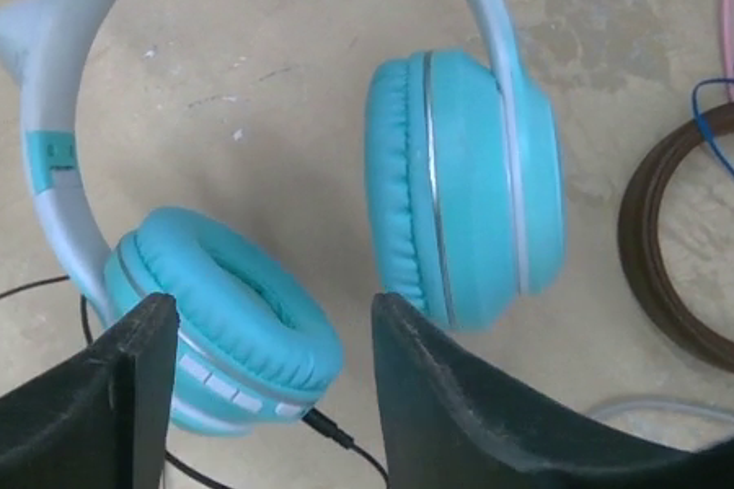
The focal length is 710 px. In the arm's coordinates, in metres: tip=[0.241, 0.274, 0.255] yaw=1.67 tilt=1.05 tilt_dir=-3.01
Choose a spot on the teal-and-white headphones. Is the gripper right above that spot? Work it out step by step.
Teal-and-white headphones: at (462, 152)
Spot straight below the gripper: (291, 317)
Error right in the picture ≈ 0.050 m
Error up in the picture ≈ 0.044 m
Picture right, in the arm's axes = (cos(yaw), sin(yaw)) = (cos(1.67), sin(1.67)) = (-0.099, 0.995)
Picture up, in the arm's axes = (-sin(yaw), cos(yaw)) = (-0.995, -0.099)
Move = error right · picture right + error up · picture up = 0.050 · (-0.099, 0.995) + 0.044 · (-0.995, -0.099) = (-0.049, 0.045) m
Target = tip + move = (0.241, 0.274) + (-0.049, 0.045) = (0.192, 0.319) m
Length of the move = √((-0.049)² + 0.045²) = 0.067 m
Lined up (within 0.02 m)? 0.067 ≥ 0.02, so no
